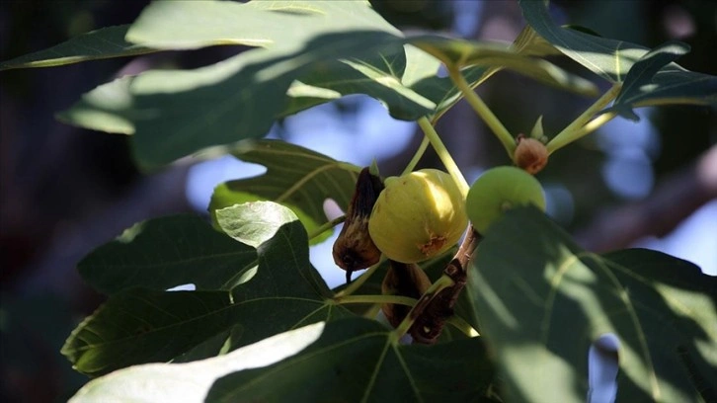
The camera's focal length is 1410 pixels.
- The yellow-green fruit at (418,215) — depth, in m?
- About 0.588 meters.
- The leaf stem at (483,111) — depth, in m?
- About 0.575 meters.
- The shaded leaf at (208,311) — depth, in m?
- About 0.622 meters.
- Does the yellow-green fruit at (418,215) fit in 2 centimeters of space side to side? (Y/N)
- N
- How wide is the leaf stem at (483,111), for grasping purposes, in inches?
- Looks like 0.2 inches.
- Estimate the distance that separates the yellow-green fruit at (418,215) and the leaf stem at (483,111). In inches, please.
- About 2.0 inches, straight-line.
